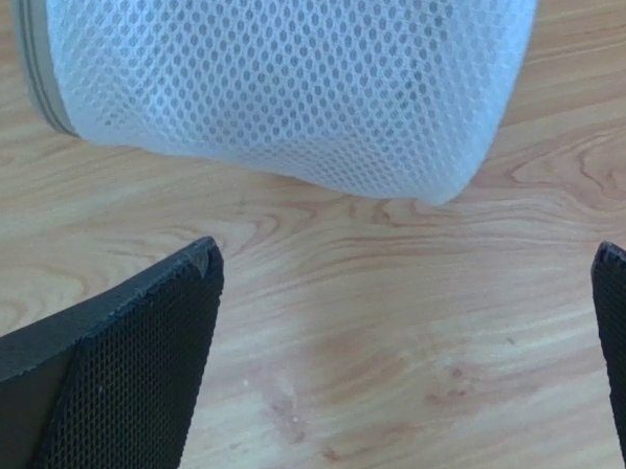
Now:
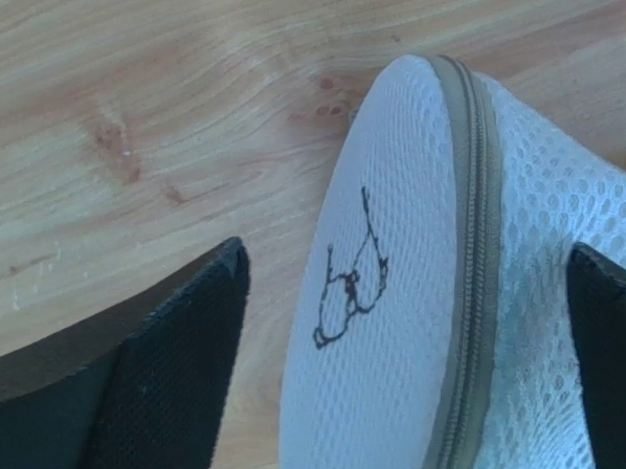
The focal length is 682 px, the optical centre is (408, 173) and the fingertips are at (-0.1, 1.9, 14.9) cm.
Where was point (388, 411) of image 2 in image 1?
out of view
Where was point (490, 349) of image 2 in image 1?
out of view
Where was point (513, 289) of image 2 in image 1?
out of view
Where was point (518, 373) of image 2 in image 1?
out of view
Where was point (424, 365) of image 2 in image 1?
out of view
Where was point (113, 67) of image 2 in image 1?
[292, 351]
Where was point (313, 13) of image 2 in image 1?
[451, 318]
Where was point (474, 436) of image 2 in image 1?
out of view
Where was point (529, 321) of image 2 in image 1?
out of view
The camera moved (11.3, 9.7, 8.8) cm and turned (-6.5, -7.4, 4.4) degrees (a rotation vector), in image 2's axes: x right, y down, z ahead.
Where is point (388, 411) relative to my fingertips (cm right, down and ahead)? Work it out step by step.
Match in image 1: out of view, so can't triangulate
Estimated depth ≈ 15.2 cm
Right of the camera = (x − centre x) × depth / focal length = (388 − 408) × 15.2 / 682 = -0.4 cm
Down from the camera = (y − centre y) × depth / focal length = (411 − 173) × 15.2 / 682 = 5.3 cm
Offset = (right, down, depth) − fingertips = (-0.4, 5.3, 15.2) − (-0.1, 1.9, 14.9) = (-0.3, 3.4, 0.3) cm
Would the fingertips close on that exact spot? no
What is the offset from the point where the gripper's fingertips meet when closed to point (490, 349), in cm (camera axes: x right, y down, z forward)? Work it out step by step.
Match in image 1: out of view, so can't triangulate
Estimated depth ≈ 13.8 cm
Right of the camera = (x − centre x) × depth / focal length = (490 − 408) × 13.8 / 682 = 1.7 cm
Down from the camera = (y − centre y) × depth / focal length = (349 − 173) × 13.8 / 682 = 3.6 cm
Offset = (right, down, depth) − fingertips = (1.7, 3.6, 13.8) − (-0.1, 1.9, 14.9) = (1.8, 1.7, -1.1) cm
Would the fingertips close on that exact spot? yes
